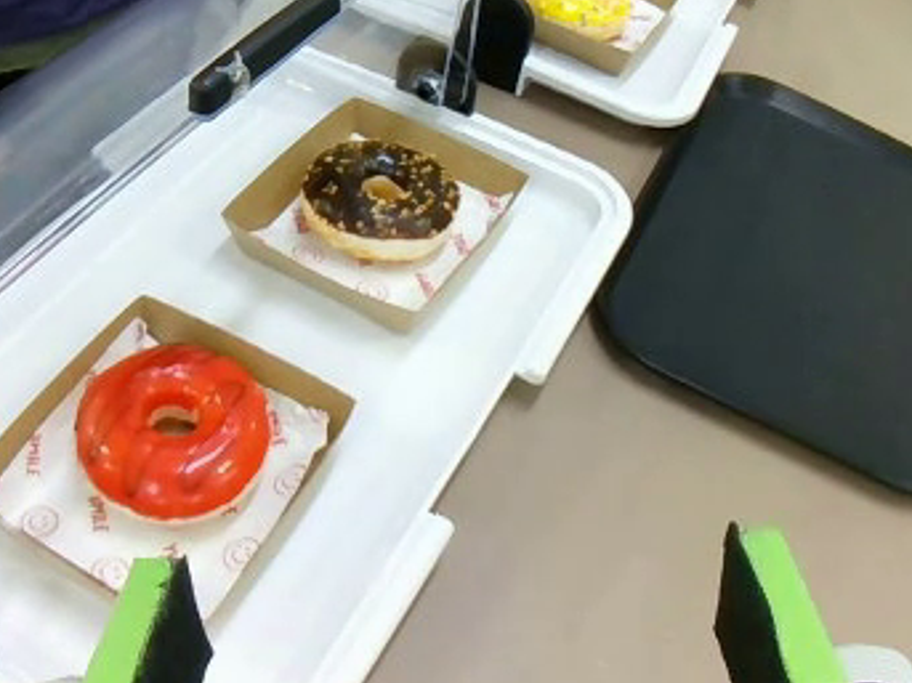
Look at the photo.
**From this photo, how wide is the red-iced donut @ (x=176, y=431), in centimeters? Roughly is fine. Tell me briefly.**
In reality, the red-iced donut @ (x=176, y=431) is 9 centimeters wide.

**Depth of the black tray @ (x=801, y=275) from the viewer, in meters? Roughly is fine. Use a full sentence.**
The black tray @ (x=801, y=275) has a depth from the camera of 0.60 meters.

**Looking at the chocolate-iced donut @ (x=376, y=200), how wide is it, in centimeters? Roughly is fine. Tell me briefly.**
The chocolate-iced donut @ (x=376, y=200) is approximately 9 centimeters in width.

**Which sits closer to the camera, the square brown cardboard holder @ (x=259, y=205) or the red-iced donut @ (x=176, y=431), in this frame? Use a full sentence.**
Between the red-iced donut @ (x=176, y=431) and the square brown cardboard holder @ (x=259, y=205), the nearer to the camera turns out to be the red-iced donut.

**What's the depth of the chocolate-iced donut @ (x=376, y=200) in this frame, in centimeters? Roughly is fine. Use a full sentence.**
Seen from the camera, the chocolate-iced donut @ (x=376, y=200) lies at a depth of 56 centimeters.

